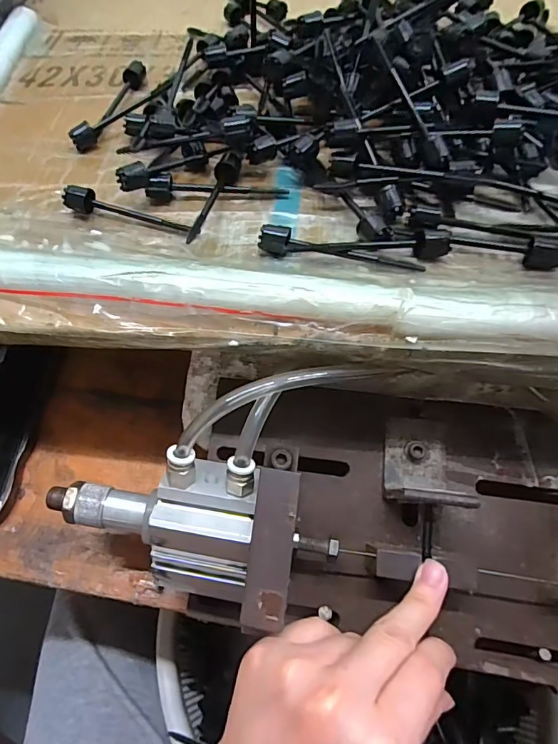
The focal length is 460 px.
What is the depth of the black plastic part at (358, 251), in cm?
24.6
